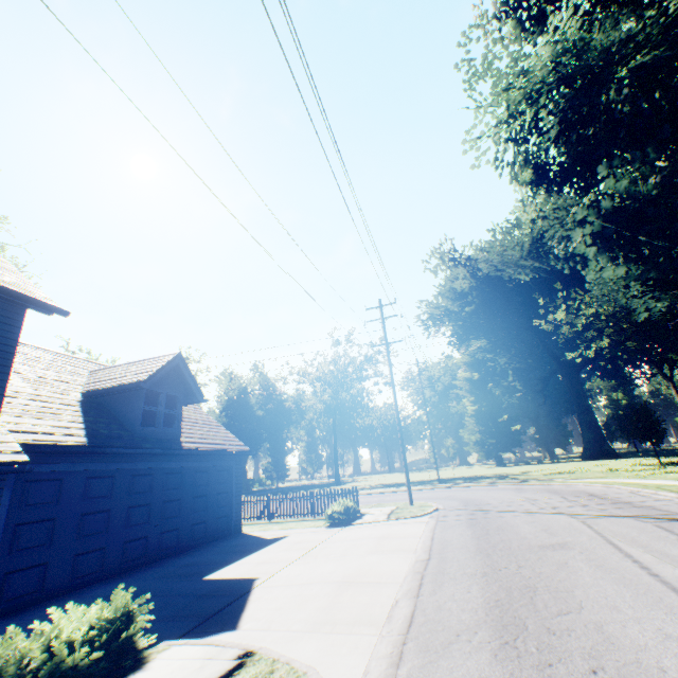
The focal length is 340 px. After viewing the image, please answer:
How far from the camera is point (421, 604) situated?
551cm

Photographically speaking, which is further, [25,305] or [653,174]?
[653,174]

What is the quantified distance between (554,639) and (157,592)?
7.86 meters

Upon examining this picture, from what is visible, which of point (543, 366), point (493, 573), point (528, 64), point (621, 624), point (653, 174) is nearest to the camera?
point (621, 624)

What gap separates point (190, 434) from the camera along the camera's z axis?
14016 millimetres

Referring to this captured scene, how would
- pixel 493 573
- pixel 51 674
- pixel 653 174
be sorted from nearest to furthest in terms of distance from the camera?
pixel 51 674 → pixel 493 573 → pixel 653 174

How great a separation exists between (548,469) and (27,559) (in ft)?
136

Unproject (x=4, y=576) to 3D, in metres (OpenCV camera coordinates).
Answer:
(-7.13, 5.08, 7.23)

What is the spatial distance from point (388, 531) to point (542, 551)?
5182mm

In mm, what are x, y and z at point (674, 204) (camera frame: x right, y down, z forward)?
(15500, -6195, 15672)

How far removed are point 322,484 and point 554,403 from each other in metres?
47.0

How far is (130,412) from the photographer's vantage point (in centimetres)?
1155

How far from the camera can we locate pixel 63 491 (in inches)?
340

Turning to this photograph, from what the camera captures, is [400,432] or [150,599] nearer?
[150,599]

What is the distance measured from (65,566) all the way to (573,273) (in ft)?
152

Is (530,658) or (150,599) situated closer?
(530,658)

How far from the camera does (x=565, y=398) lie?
6272 centimetres

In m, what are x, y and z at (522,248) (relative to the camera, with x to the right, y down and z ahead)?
(13.83, -6.82, 25.52)

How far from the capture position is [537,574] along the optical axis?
6285 mm

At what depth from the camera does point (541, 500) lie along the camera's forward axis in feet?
49.9

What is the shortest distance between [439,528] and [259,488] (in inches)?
2637

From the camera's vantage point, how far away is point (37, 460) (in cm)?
818

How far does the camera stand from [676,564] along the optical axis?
614cm
